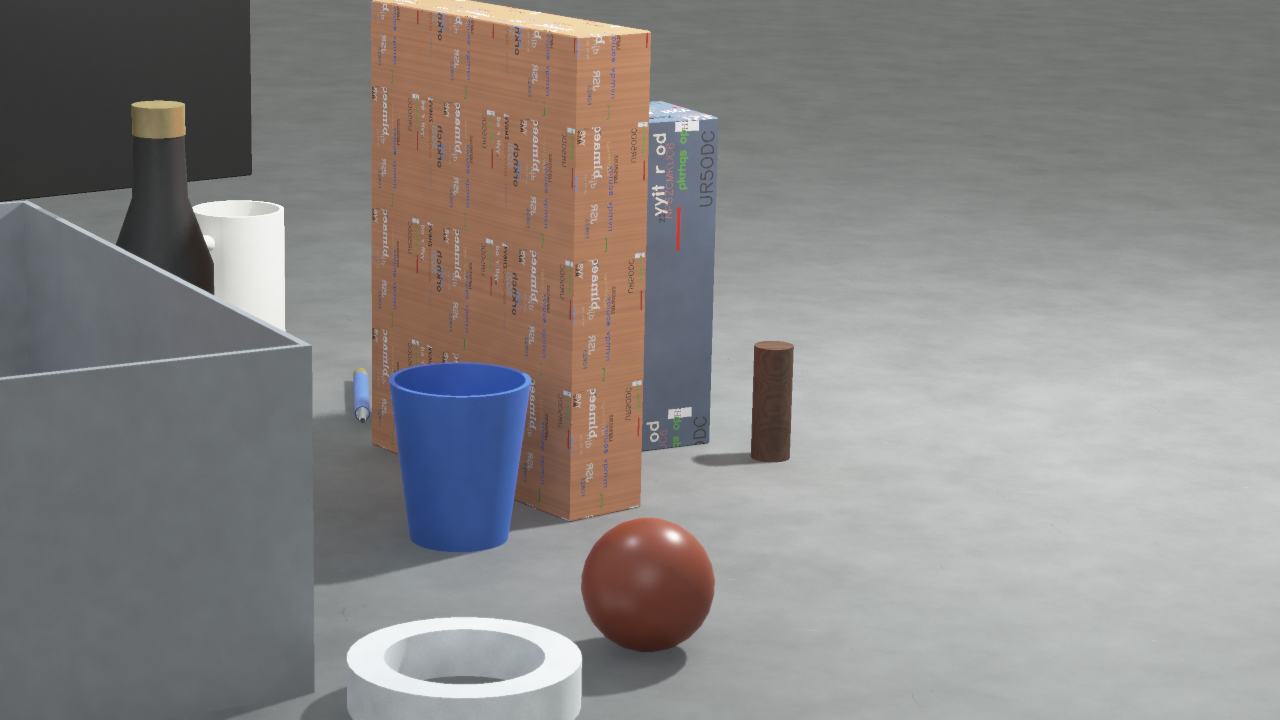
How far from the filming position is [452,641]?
132.8 centimetres

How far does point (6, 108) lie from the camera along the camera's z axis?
79.74 inches

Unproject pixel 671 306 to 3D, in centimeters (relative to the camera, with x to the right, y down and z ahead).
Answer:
(2.0, -3.3, 171.7)

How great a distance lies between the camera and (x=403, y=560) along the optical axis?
1.51m

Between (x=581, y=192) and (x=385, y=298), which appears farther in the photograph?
(x=385, y=298)

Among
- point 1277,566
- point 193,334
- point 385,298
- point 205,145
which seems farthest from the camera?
point 205,145

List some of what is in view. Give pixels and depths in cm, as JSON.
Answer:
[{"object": "ball", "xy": [648, 584], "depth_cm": 133.6}]

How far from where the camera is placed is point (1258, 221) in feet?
8.33

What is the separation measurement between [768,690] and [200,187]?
4.577ft

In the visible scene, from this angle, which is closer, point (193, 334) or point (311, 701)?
point (311, 701)

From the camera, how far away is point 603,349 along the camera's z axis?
5.154 feet

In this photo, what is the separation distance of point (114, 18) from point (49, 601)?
92.5 centimetres

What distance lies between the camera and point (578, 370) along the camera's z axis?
156.2 centimetres

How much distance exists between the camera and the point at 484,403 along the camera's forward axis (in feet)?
4.90

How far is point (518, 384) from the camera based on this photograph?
1545 millimetres

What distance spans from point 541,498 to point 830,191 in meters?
1.10

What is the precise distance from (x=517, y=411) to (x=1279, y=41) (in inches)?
102.65

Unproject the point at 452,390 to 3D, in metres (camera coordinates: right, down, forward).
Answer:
(-0.107, 0.017, 1.564)
